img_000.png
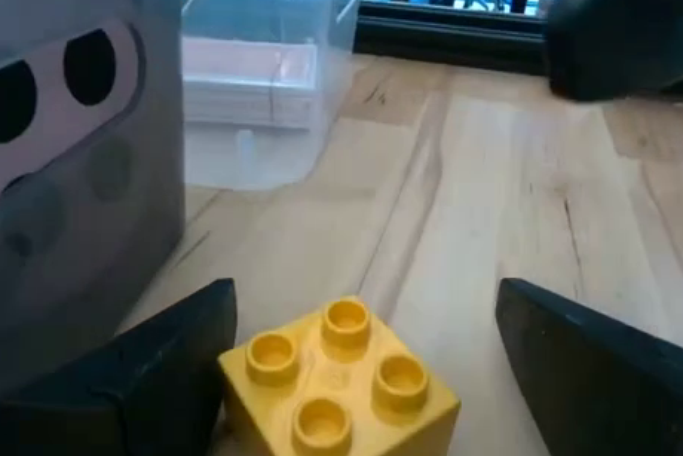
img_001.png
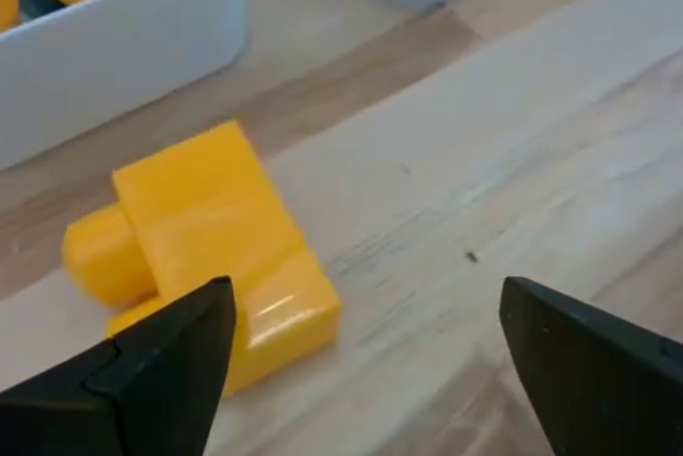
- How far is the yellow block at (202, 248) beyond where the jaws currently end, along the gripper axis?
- 16 millimeters
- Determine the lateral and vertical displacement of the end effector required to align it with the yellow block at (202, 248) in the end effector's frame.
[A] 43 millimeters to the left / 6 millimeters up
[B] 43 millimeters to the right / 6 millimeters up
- A
